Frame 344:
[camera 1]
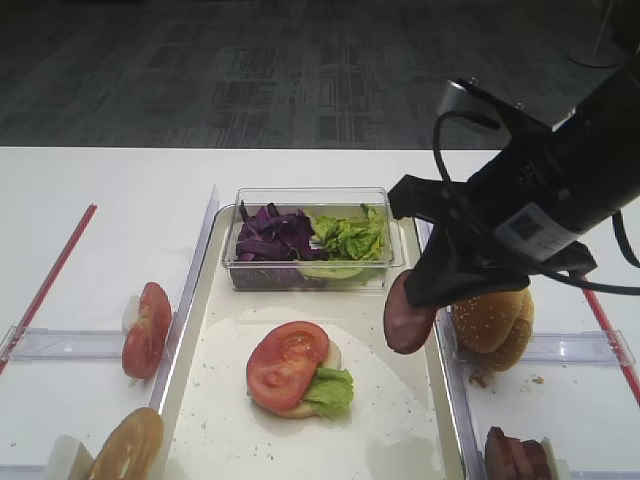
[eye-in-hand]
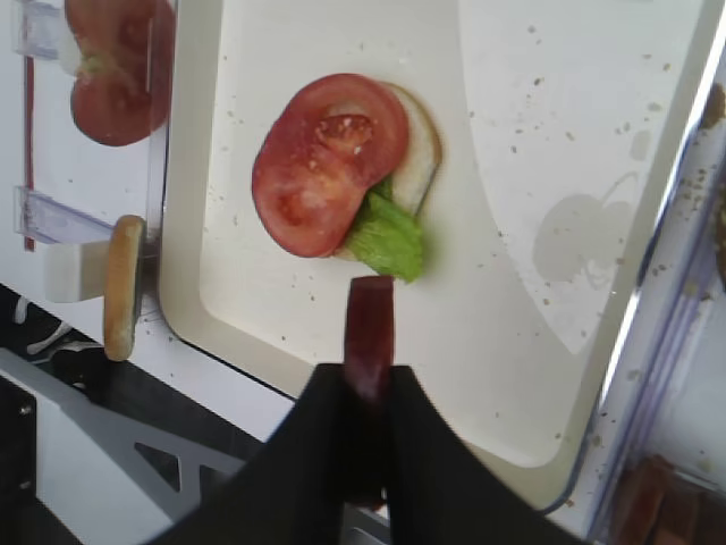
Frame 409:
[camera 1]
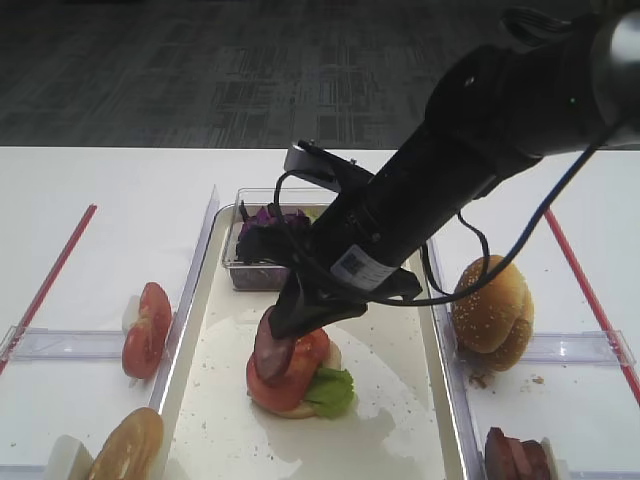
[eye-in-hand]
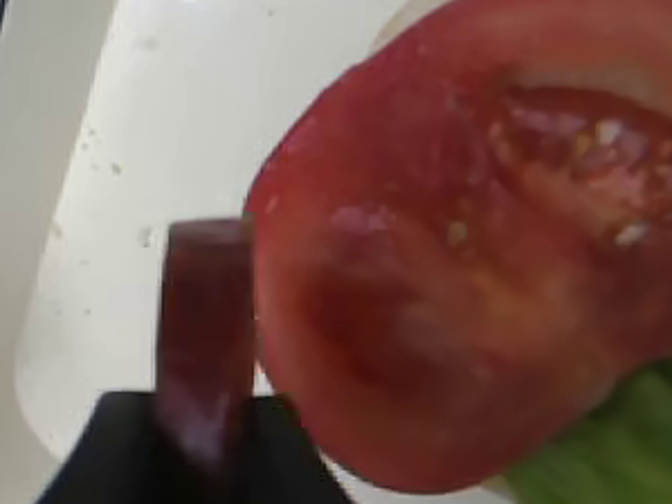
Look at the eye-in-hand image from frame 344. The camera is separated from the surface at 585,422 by 24.7 centimetres.
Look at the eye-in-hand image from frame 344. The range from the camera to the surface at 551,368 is 25.1 centimetres.
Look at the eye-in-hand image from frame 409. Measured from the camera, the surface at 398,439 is 18.1 centimetres away.
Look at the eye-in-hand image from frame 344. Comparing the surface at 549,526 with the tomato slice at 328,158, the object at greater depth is the tomato slice at 328,158.
